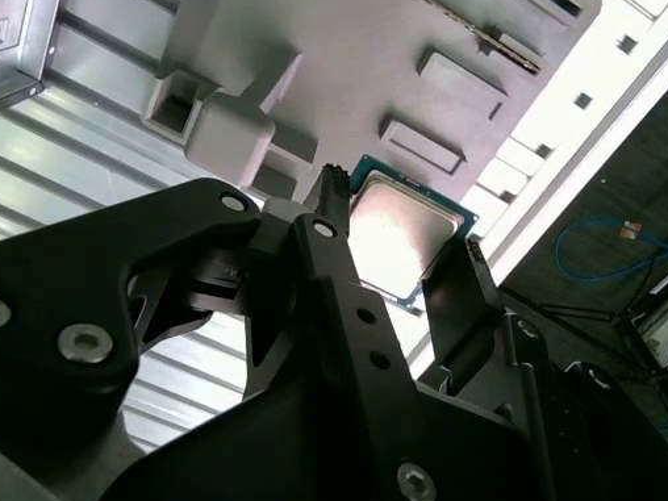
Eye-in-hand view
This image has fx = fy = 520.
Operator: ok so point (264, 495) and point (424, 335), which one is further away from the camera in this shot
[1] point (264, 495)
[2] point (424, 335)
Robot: [2] point (424, 335)
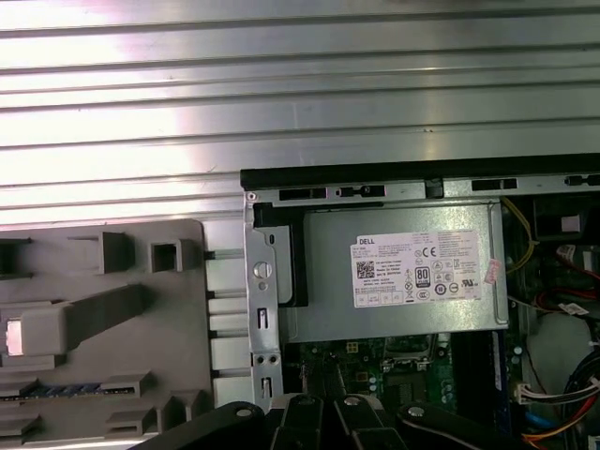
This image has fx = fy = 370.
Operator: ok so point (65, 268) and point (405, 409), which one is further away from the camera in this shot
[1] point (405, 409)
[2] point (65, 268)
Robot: [2] point (65, 268)
